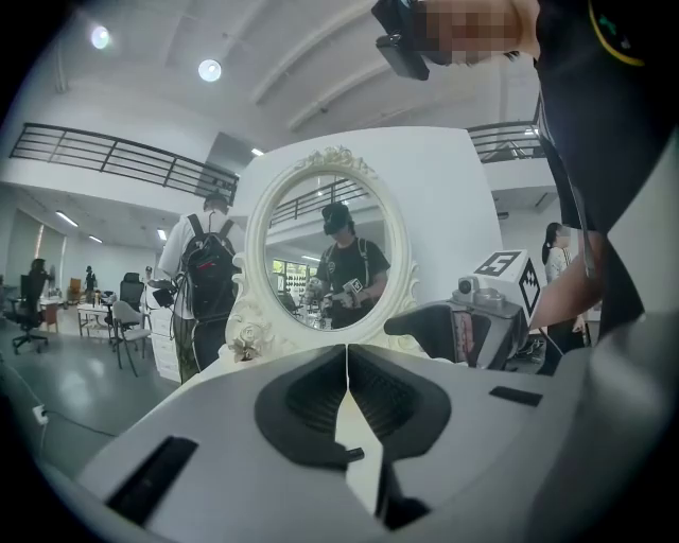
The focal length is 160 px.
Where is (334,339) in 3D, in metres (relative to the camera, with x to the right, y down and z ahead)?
(-0.018, 0.222, 0.476)

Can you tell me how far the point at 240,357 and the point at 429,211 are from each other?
1023mm

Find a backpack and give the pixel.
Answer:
(206,276)

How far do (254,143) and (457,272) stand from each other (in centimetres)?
533.0

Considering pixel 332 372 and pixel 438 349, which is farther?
pixel 438 349

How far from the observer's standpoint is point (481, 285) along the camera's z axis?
0.168 metres

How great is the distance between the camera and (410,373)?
0.197 feet

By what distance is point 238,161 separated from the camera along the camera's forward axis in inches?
128.69

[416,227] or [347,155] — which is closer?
[347,155]

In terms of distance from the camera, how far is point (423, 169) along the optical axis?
2.722ft

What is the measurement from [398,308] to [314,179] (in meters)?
0.572

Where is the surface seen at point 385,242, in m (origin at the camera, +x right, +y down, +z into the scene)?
(0.176, -0.105, 0.603)

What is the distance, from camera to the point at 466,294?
0.180 m

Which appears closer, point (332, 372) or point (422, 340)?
point (332, 372)

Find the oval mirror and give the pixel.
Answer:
[328, 255]

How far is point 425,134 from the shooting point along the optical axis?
33.15 inches

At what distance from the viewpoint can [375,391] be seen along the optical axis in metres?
0.073

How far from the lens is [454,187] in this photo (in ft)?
2.364

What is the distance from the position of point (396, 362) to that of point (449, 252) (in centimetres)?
82.9
